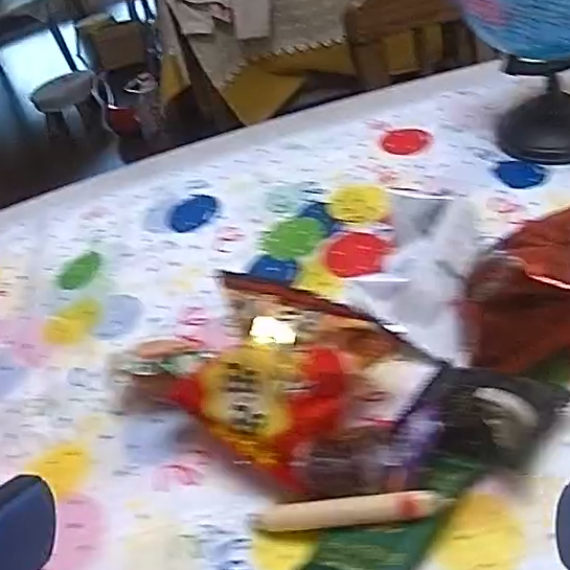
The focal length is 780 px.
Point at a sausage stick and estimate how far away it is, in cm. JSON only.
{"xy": [354, 511], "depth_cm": 31.9}
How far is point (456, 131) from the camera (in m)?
0.604
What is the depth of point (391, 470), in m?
0.326
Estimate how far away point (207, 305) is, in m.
0.495
